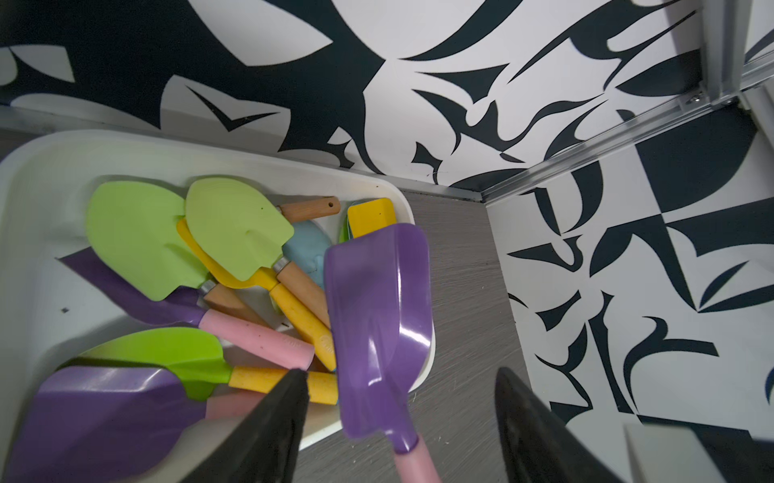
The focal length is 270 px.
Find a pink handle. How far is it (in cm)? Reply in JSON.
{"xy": [286, 351], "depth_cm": 24.4}
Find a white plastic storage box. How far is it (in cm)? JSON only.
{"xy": [73, 163], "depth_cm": 19.6}
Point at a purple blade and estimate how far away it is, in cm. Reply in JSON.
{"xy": [106, 421], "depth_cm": 19.4}
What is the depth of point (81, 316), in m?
0.211
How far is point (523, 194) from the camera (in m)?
0.677
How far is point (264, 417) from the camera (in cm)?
7.0
